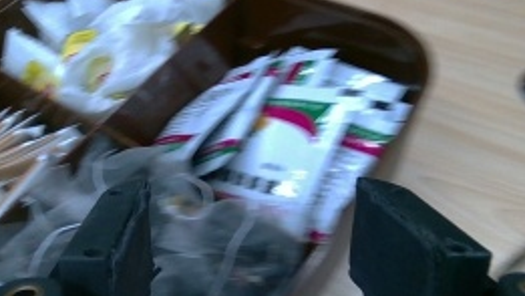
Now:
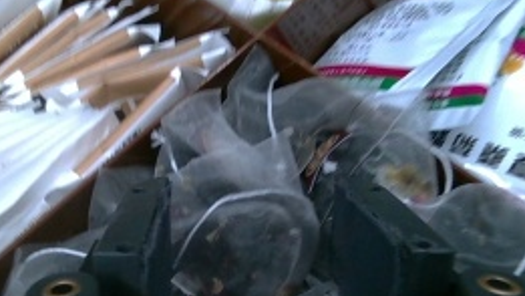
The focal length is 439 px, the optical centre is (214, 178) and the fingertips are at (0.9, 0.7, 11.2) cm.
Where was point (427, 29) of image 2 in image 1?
[215, 106]
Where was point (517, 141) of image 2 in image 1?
[268, 171]
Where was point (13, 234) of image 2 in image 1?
out of view
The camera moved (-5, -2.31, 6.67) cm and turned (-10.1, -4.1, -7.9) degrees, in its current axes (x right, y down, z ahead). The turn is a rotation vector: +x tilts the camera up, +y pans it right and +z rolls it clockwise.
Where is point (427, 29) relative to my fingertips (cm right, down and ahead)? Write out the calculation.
Match in image 1: (215, 106)
Lens distortion: small
With the camera's turn undone = (215, 106) rotated by (10.1, 4.1, 7.9) degrees = (263, 26)
Shift in x = 263 − 427 = -164 px
Pixels from centre = 263 − 214 = 49 px
Depth = (focal length × move right − pixels from centre × move ahead) ÷ shift = (439 × (-5) − 49 × 6.67) ÷ (-164) = (-2195 − 326.83) ÷ (-164) = -2521.83 ÷ (-164) = 15.4 cm
Right of the camera = (x − centre x) × depth ÷ focal length = (427 − 214) × 15.4 ÷ 439 = 7.5 cm
Down from the camera = (y − centre y) × depth ÷ focal length = (29 − 178) × 15.4 ÷ 439 = -5.2 cm
Offset = (right, down, depth) − fingertips = (7.5, -5.2, 15.4) − (0.9, 0.7, 11.2) = (6.6, -5.9, 4.2) cm
Between the fingers? no
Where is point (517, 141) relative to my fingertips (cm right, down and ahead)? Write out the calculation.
Match in image 1: (268, 171)
Lens distortion: small
With the camera's turn undone = (268, 171) rotated by (10.1, 4.1, 7.9) degrees = (307, 102)
Shift in x = 307 − 517 = -210 px
Pixels from centre = 307 − 214 = 93 px
Depth = (focal length × move right − pixels from centre × move ahead) ÷ shift = (439 × (-5) − 93 × 6.67) ÷ (-210) = (-2195 − 620.31) ÷ (-210) = -2815.31 ÷ (-210) = 13.4 cm
Right of the camera ≈ 9.4 cm
Down from the camera ≈ -1.1 cm
Offset = (right, down, depth) − fingertips = (9.4, -1.1, 13.4) − (0.9, 0.7, 11.2) = (8.5, -1.8, 2.2) cm
Between the fingers? no
